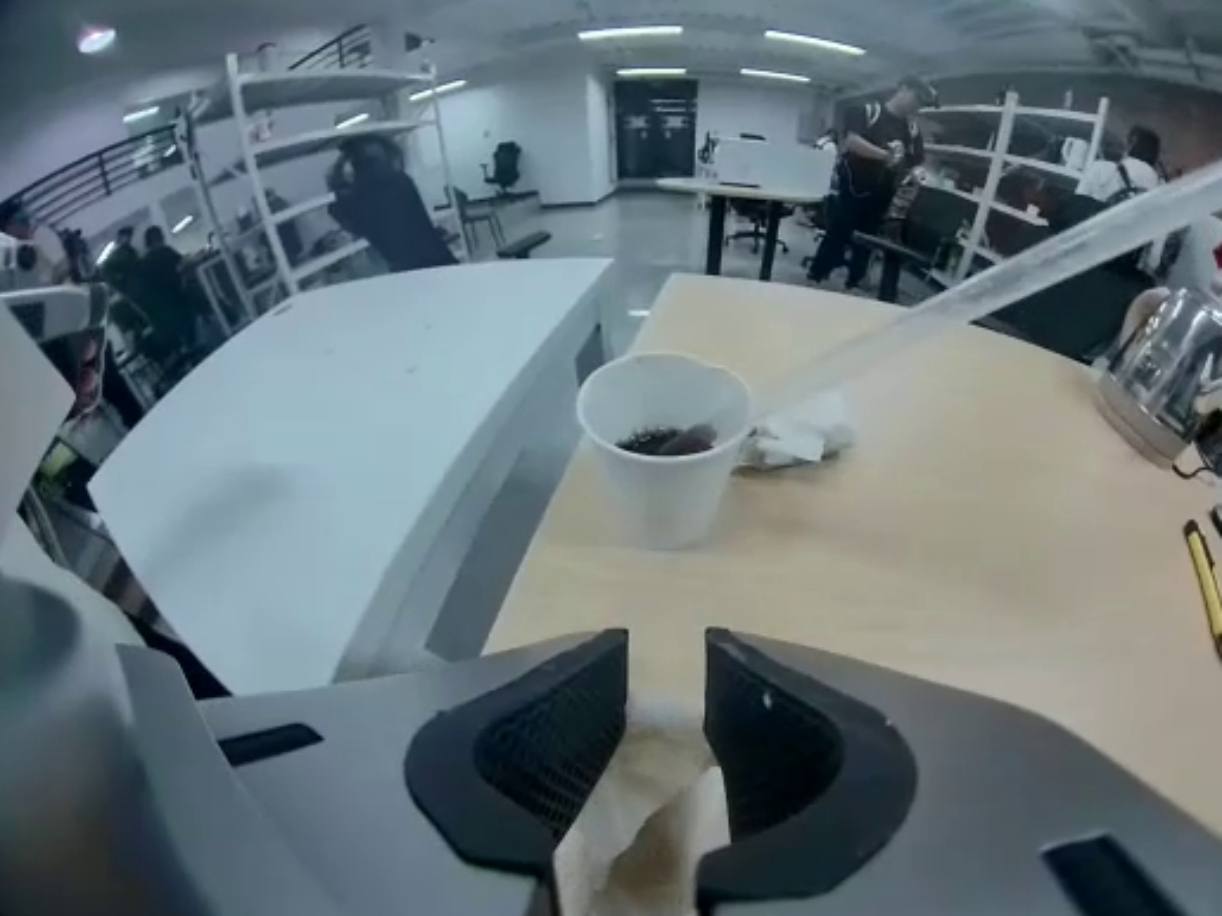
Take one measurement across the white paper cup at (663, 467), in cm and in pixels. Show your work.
Physical size ≈ 9.1 cm
Opposite edges: (663, 354), (663, 546)
Apparent size = 546 - 354 = 192 px
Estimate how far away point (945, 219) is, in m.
2.230
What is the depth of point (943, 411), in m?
0.252
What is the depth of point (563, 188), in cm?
491.1
